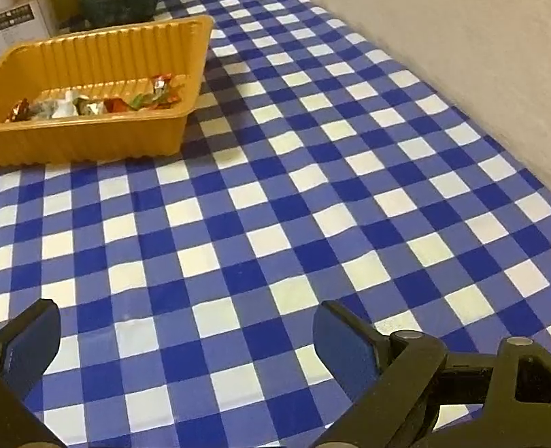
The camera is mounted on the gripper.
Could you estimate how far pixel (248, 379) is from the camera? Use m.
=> about 0.308 meters
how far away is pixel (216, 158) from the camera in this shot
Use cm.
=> about 47.3 centimeters
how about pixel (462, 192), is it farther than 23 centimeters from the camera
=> yes
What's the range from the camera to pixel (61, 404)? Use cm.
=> about 29.4 centimeters
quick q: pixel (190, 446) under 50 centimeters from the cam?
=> yes
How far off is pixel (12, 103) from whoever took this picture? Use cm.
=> about 54.6 centimeters
